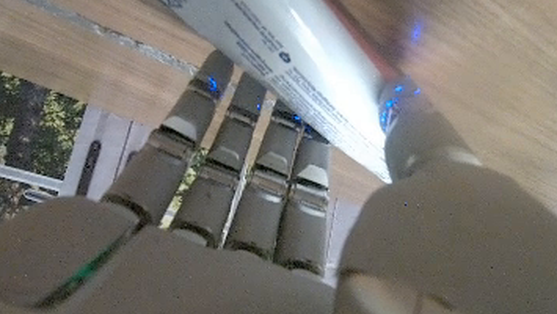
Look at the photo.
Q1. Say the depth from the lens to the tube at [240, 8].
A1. I'd say 10.3cm.

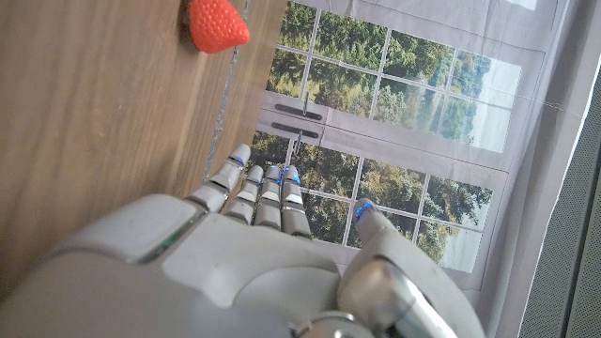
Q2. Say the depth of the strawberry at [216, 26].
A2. I'd say 16.2cm.

